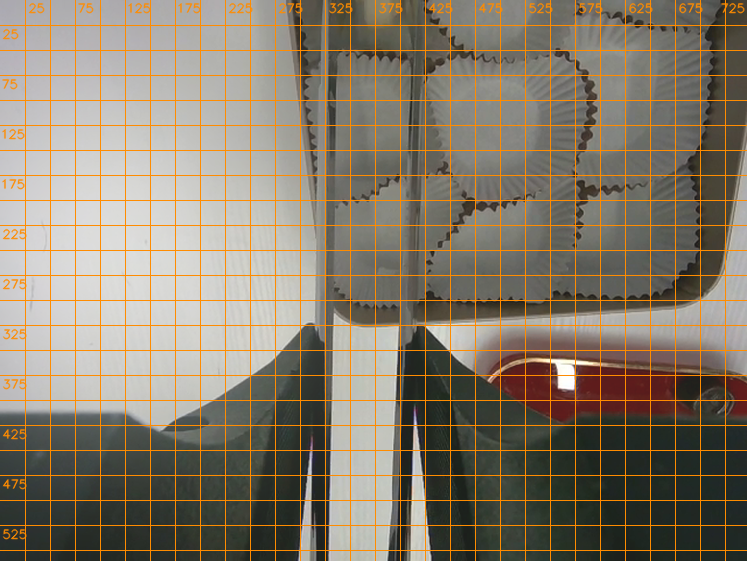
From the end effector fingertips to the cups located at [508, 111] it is 13.9 cm.
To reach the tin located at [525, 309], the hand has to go right.
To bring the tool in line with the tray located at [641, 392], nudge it right.
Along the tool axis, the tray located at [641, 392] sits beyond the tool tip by 4.7 cm.
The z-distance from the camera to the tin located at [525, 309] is 22.6 cm.
